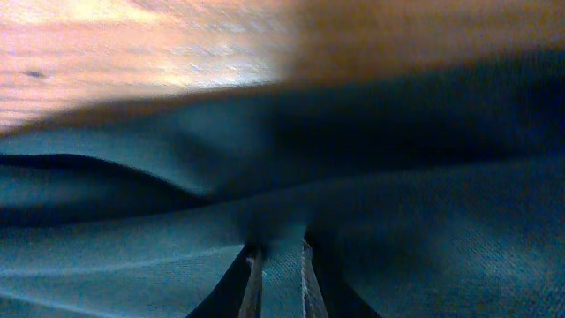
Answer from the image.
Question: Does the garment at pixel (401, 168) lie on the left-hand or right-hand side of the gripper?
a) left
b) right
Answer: b

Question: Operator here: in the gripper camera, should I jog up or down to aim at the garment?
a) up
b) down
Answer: a

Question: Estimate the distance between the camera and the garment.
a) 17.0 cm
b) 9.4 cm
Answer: b

